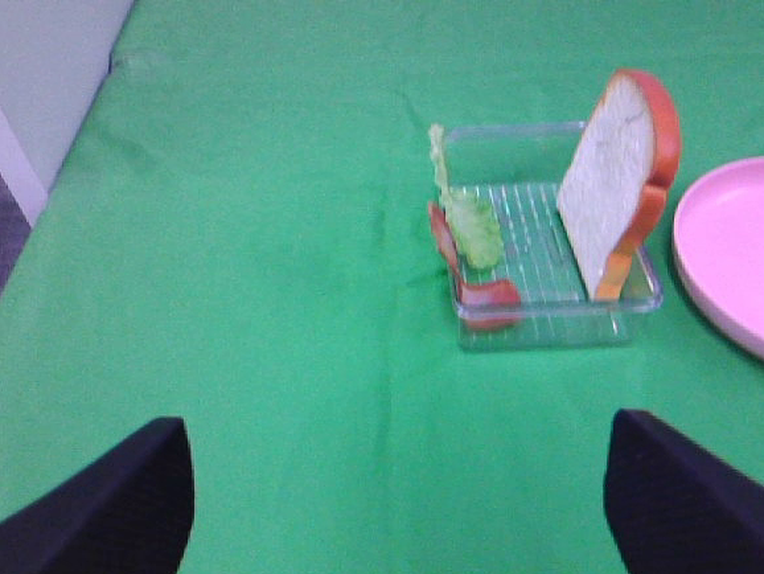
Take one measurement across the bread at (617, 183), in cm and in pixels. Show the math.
Real size ≈ 14.0 cm
Edge pixels: (580, 271), (660, 83)
Size in pixels = √((660 − 580)² + (271 − 83)²) = 204 px
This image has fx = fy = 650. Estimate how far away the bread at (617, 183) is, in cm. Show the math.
Distance from the camera = focal length × real size / size in pixels = 650 × 14.0 / 204 = 44.6 cm
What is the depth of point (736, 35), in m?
0.73
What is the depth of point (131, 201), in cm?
55.3
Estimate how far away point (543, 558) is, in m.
0.36
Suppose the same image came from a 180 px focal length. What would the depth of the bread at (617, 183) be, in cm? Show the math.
Distance from the camera = focal length × real size / size in pixels = 180 × 14.0 / 204 = 12.4 cm
